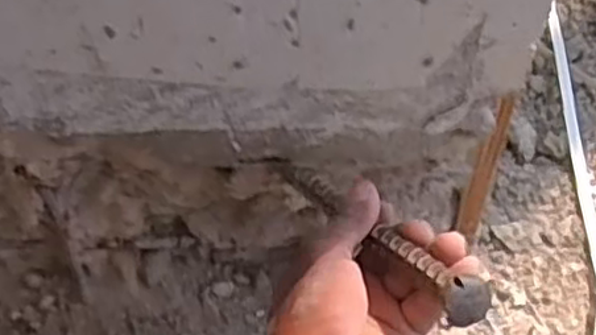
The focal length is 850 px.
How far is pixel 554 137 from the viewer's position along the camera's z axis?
827 mm

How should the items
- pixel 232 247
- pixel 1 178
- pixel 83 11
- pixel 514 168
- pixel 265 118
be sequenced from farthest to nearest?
pixel 514 168 → pixel 232 247 → pixel 1 178 → pixel 265 118 → pixel 83 11

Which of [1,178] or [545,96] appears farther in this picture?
[545,96]

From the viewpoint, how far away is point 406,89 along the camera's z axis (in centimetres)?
50.1

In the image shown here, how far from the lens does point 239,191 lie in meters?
0.584

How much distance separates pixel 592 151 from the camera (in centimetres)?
83.2

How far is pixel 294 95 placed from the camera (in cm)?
50.6

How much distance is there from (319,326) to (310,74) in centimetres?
16.2

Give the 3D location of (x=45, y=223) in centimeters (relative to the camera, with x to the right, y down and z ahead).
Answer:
(-18.6, 4.2, 64.5)

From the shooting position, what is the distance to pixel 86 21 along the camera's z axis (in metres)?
0.464

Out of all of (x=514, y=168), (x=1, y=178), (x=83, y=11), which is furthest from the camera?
(x=514, y=168)

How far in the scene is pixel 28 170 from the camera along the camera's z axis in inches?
23.29

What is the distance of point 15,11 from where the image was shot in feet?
1.508

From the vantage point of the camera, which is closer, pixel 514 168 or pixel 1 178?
pixel 1 178

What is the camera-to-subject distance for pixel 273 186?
0.575 m

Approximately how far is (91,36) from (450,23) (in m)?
0.194

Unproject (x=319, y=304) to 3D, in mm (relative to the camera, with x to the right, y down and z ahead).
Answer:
(10, 63, 393)

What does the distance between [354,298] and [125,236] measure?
12.32 inches

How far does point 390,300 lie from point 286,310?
0.066m

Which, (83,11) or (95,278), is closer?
(83,11)

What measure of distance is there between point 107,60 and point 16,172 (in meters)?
0.153

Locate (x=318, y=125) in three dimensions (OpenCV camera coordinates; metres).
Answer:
(0.013, -0.026, 0.530)

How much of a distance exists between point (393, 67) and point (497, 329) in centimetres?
32.5
